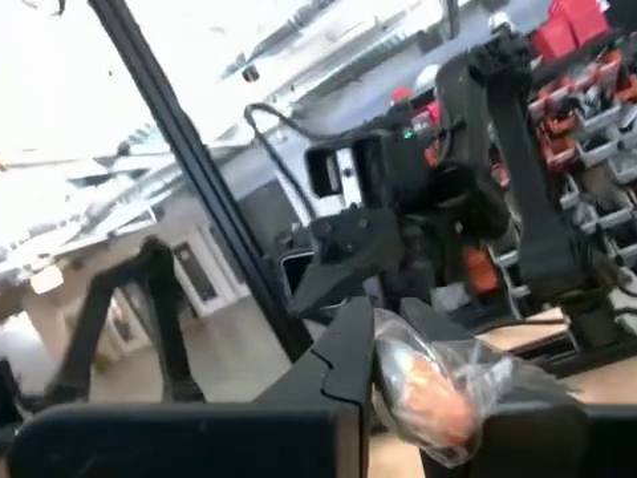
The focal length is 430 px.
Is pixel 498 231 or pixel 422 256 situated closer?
pixel 422 256

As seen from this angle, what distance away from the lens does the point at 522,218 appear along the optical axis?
1.589ft

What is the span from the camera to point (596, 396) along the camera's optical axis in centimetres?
44.1

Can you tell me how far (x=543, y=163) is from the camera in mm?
484

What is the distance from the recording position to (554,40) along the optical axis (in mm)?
1775

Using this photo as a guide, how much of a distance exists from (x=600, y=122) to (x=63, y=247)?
455.4 centimetres

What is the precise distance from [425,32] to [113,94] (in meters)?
2.870

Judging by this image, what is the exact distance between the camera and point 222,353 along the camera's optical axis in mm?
4263

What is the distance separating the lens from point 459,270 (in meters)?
0.322

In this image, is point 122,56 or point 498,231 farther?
point 122,56

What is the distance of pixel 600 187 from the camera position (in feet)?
6.104

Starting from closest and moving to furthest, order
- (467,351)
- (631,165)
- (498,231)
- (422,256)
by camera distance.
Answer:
1. (467,351)
2. (422,256)
3. (498,231)
4. (631,165)

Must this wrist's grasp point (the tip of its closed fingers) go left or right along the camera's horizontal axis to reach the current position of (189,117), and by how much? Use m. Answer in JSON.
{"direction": "left", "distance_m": 0.190}

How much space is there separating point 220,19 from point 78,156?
1.813 metres

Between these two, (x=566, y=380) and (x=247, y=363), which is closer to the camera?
(x=566, y=380)

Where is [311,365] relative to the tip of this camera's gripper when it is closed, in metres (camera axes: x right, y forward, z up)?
(-0.018, -0.039, -0.001)

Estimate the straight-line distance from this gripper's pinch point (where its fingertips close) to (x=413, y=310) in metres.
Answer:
0.014

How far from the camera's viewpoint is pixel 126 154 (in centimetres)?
431.0

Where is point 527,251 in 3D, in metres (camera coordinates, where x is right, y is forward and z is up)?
(0.240, 0.477, -0.015)

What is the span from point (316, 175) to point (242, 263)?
0.347m

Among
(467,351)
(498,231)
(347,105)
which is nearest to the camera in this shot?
(467,351)

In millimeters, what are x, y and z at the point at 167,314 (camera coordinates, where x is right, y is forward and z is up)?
(-269, 783, -135)

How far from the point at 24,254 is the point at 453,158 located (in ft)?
15.480

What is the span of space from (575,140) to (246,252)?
5.886ft

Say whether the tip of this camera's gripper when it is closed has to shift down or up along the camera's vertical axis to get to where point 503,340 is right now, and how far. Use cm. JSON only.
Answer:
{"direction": "down", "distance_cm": 13.5}

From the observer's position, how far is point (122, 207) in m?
4.503

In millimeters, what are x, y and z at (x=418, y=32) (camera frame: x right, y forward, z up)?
(965, 4045, 1979)
